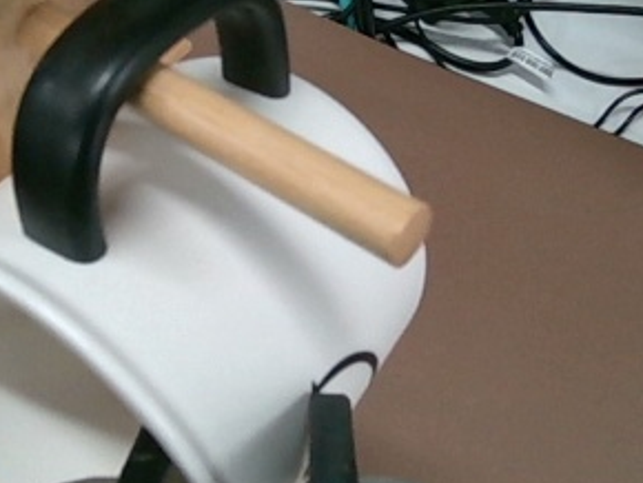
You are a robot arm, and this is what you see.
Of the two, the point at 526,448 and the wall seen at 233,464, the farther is the point at 526,448.
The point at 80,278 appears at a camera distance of 14 cm.
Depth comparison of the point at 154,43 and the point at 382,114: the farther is the point at 382,114.
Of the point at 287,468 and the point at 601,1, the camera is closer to the point at 287,468.
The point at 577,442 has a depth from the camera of 47 cm.
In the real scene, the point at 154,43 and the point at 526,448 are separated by 39 cm, point to point.
